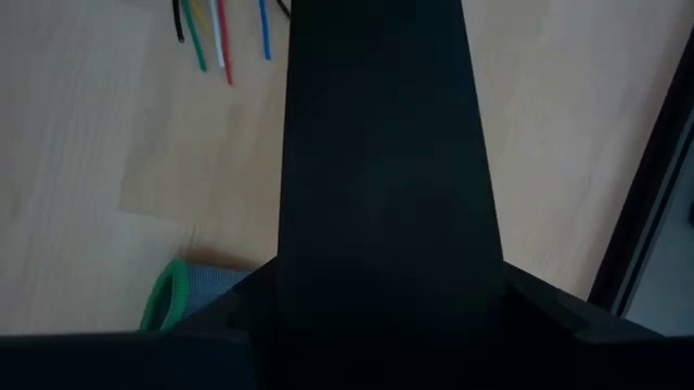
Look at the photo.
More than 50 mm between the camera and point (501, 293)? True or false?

true

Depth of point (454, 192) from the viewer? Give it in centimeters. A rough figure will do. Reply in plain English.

The depth of point (454, 192) is 8 cm.

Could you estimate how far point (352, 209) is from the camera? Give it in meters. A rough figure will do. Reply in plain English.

The distance between the lens and point (352, 209) is 0.08 m.

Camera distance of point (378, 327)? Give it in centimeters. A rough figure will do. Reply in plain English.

Point (378, 327) appears at a camera distance of 7 cm.

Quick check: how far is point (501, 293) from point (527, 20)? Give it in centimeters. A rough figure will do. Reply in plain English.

Measured in 3D, the distance from point (501, 293) to point (527, 20) is 21 cm.

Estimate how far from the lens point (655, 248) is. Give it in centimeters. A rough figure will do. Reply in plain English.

The estimated depth of point (655, 248) from the camera is 27 cm.

